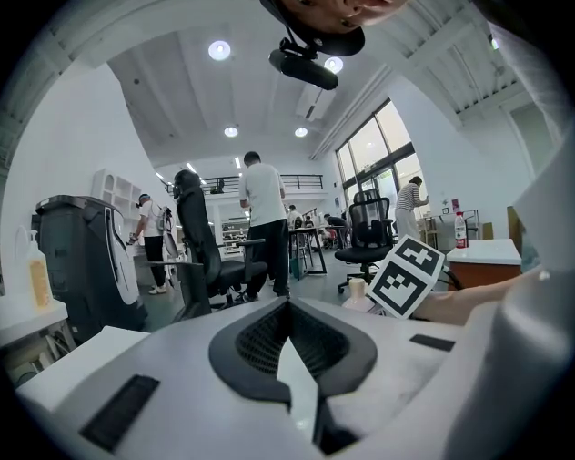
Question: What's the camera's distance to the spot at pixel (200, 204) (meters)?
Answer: 0.735 m

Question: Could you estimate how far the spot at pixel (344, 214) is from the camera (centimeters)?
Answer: 623.0 cm

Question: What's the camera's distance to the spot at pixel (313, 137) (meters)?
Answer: 6.624 m

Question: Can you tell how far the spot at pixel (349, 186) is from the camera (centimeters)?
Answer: 602.8 cm

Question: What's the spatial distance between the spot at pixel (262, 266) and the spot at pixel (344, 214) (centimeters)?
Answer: 598.7 cm

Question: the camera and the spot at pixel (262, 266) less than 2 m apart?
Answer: Yes

